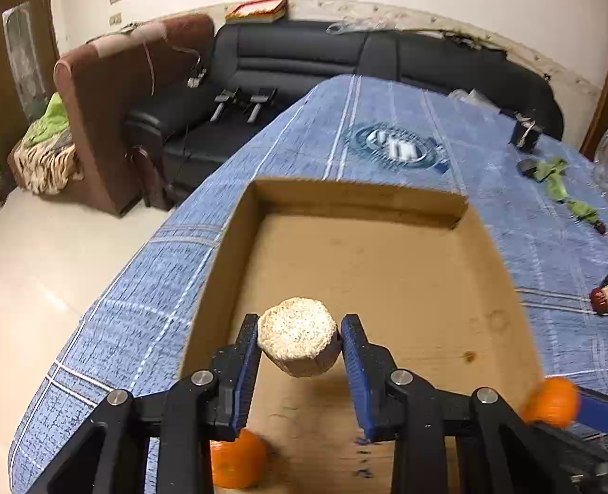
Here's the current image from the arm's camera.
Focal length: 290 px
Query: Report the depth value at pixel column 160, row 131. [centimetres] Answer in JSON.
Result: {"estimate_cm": 106.2}
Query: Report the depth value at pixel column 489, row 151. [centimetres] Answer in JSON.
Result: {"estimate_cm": 39.5}
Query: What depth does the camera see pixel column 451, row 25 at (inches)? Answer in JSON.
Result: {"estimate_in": 38.9}
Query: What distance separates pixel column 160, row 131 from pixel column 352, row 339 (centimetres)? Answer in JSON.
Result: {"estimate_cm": 126.5}
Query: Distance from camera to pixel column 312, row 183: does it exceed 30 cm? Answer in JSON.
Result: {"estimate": false}
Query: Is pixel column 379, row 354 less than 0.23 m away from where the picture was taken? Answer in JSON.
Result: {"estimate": true}
